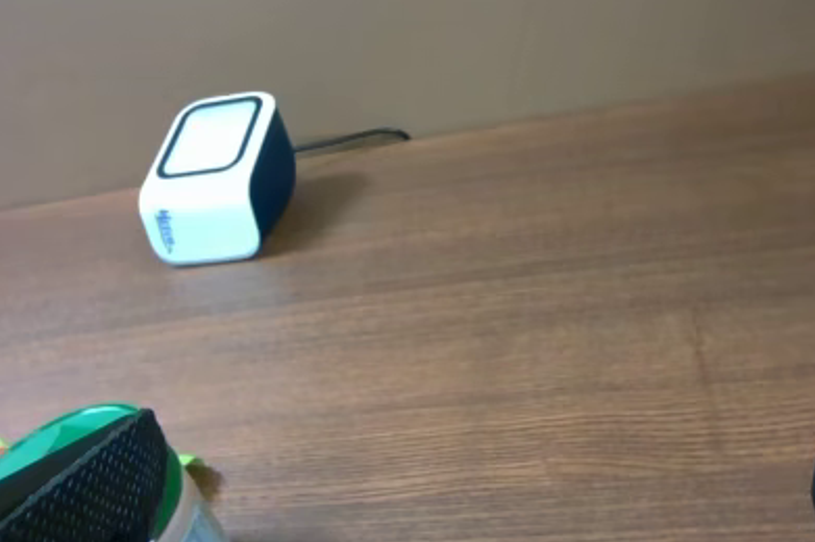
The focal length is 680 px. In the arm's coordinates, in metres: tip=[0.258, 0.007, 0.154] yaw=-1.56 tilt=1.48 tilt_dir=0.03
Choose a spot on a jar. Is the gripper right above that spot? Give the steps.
Jar: pixel (196, 538)
Spot straight below the gripper: below the picture
Error right in the picture ~ -0.121 m
Error up in the picture ~ 0.074 m
Picture right, in the arm's axes = (cos(yaw), sin(yaw)) = (cos(-1.56), sin(-1.56)) = (0.011, -1.000)
Picture up, in the arm's axes = (-sin(yaw), cos(yaw)) = (1.000, 0.011)
Move = error right * picture right + error up * picture up = -0.121 * (0.011, -1.000) + 0.074 * (1.000, 0.011) = (0.073, 0.122) m
Target = tip + move = (0.258, 0.007) + (0.073, 0.122) = (0.331, 0.129) m
Length of the move = sqrt(0.073**2 + 0.122**2) = 0.142 m
Lined up (within 0.02 m)? 0.142 >= 0.02, so no
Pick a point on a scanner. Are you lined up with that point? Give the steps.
Scanner: pixel (217, 178)
Spot straight below the gripper: below the picture
Error right in the picture ~ -0.220 m
Error up in the picture ~ 0.360 m
Picture right, in the arm's axes = (cos(yaw), sin(yaw)) = (cos(-1.56), sin(-1.56)) = (0.011, -1.000)
Picture up, in the arm's axes = (-sin(yaw), cos(yaw)) = (1.000, 0.011)
Move = error right * picture right + error up * picture up = -0.220 * (0.011, -1.000) + 0.360 * (1.000, 0.011) = (0.358, 0.224) m
Target = tip + move = (0.258, 0.007) + (0.358, 0.224) = (0.616, 0.231) m
Length of the move = sqrt(0.358**2 + 0.224**2) = 0.422 m
Lined up (within 0.02 m)? 0.422 >= 0.02, so no
